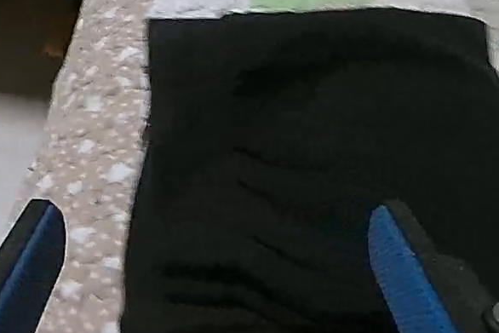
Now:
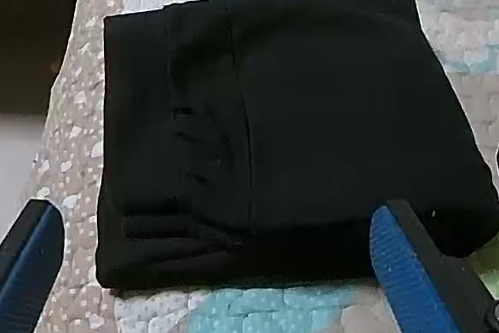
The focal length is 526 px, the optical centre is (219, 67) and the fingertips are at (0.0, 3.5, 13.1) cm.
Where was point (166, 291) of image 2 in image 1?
out of view
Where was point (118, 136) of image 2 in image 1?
[158, 172]
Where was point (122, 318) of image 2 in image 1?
out of view
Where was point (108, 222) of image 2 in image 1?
[136, 276]
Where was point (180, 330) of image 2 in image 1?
out of view
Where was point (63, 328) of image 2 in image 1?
out of view
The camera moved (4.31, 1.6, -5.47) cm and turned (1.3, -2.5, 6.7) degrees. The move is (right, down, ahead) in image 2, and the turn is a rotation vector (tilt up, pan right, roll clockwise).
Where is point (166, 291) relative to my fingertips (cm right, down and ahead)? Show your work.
Match in image 1: out of view, so can't triangulate
Depth by eye: about 25.1 cm
Right of the camera: about -2.7 cm
Down from the camera: about 11.5 cm
From the fingertips = (right, down, depth) - fingertips = (-2.7, 11.5, 25.1) - (0.0, 3.5, 13.1) = (-2.7, 8.0, 12.0) cm
Between the fingers? no
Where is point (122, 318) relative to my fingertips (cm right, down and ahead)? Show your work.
Match in image 1: out of view, so can't triangulate
Depth by eye: about 24.5 cm
Right of the camera: about -5.0 cm
Down from the camera: about 12.9 cm
From the fingertips = (right, down, depth) - fingertips = (-5.0, 12.9, 24.5) - (0.0, 3.5, 13.1) = (-5.0, 9.4, 11.4) cm
Between the fingers? no
